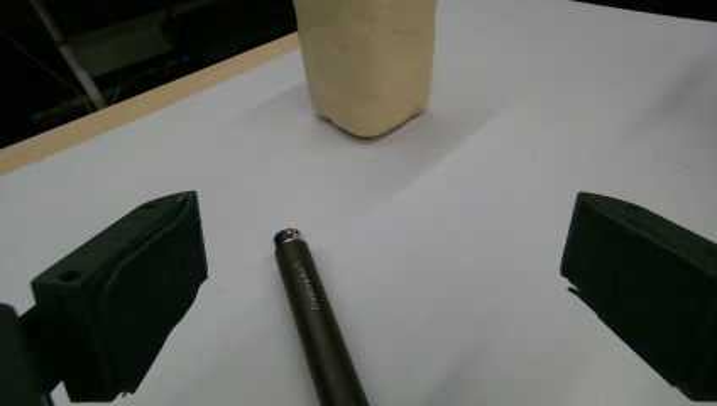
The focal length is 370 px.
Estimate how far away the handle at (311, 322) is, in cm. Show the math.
Physical span ≈ 1.7 cm
Edge pixels: (298, 328), (332, 314)
Span in the image = √((332 - 298)² + (328 - 314)²) = 37 px
Depth = focal length · physical span / span in the image = 370 · 1.7 / 37 = 17.0 cm
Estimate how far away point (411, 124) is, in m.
0.30
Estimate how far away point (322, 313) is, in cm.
17.3
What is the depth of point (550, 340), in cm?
17.1
